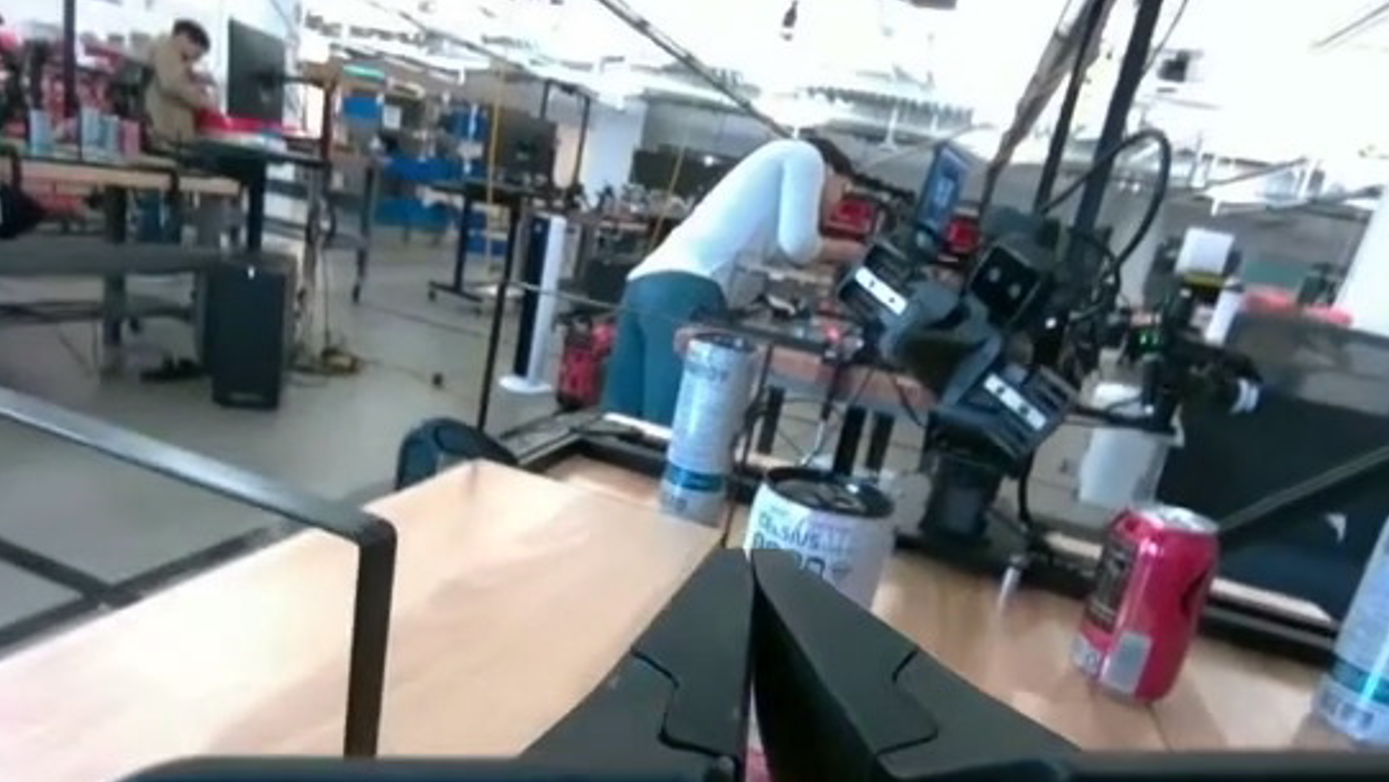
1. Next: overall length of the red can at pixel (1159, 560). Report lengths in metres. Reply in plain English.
Looks like 0.125 m.
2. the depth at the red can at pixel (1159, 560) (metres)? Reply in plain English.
That's 0.517 m.
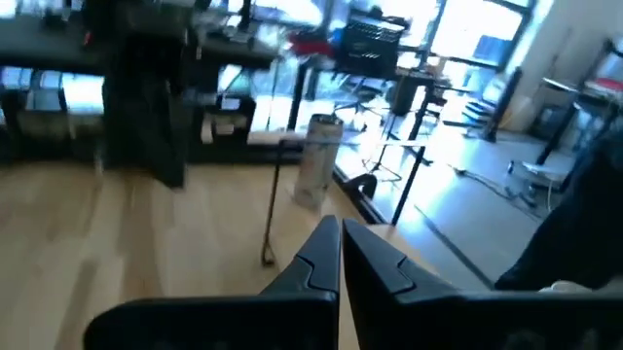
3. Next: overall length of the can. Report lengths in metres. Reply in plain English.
Looks like 0.163 m.
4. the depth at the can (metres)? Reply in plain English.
That's 0.486 m.
